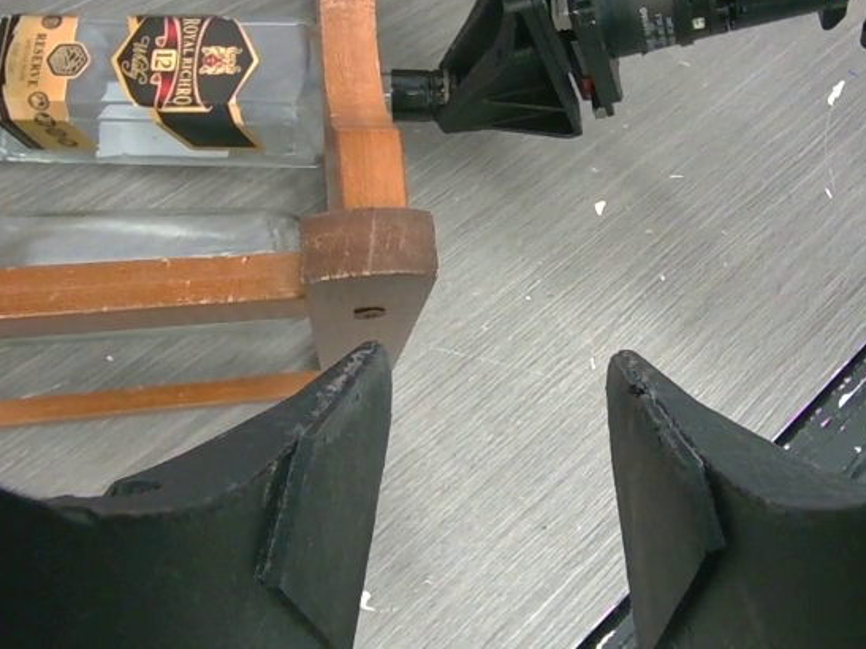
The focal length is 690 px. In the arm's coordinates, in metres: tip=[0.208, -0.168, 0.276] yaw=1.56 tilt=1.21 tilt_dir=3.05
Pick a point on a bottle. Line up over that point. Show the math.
Bottle: pixel (56, 87)
Spot straight below the gripper: (404, 449)
Error right in the image ≈ -0.179 m
Error up in the image ≈ 0.154 m
Image right, in the arm's axes = (cos(yaw), sin(yaw)) = (cos(1.56), sin(1.56)) = (0.011, 1.000)
Image up, in the arm's axes = (-sin(yaw), cos(yaw)) = (-1.000, 0.011)
Move = error right × image right + error up × image up = -0.179 × (0.011, 1.000) + 0.154 × (-1.000, 0.011) = (-0.156, -0.177) m
New position = tip + move = (0.208, -0.168) + (-0.156, -0.177) = (0.052, -0.345) m
Length of the move = √((-0.156)² + (-0.177)²) = 0.236 m
Lined up to begin with (within 0.02 m)? 0.236 ≥ 0.02, so no
